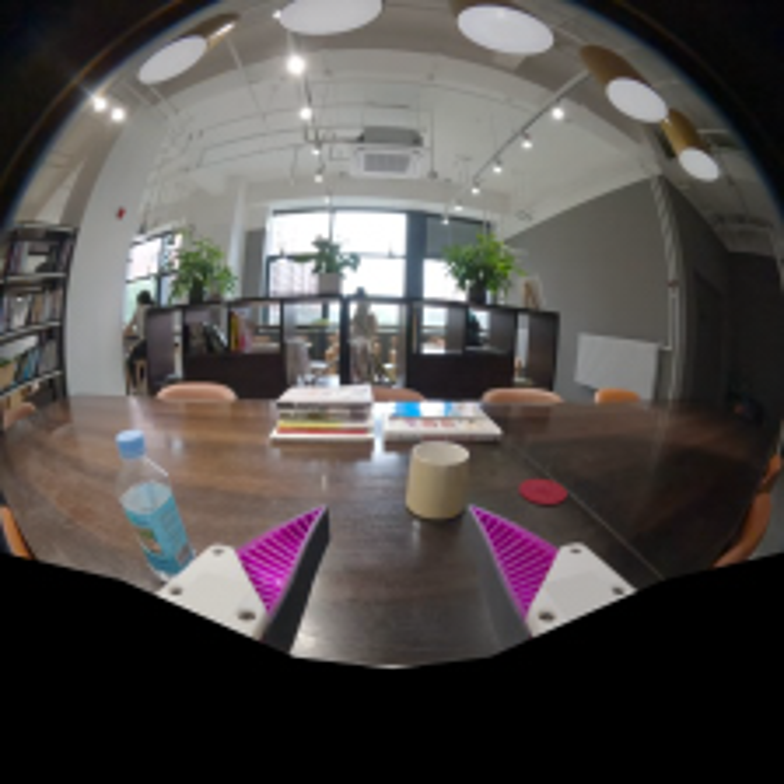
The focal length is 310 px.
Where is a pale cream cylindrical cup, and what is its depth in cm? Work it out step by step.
Position in the image: (439, 481)
Edge pixels: (407, 481), (467, 481)
Apparent size = 467 - 407 = 60 px
Physical size ≈ 8.1 cm
Distance = focal length * physical size / apparent size = 310 * 8.1 / 60 = 41.9 cm
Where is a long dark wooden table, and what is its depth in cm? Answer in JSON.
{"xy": [351, 491], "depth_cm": 47.0}
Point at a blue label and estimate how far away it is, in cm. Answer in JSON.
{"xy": [152, 512], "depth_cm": 19.6}
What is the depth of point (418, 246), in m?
5.98
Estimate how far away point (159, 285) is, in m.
5.14
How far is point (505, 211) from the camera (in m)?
5.40
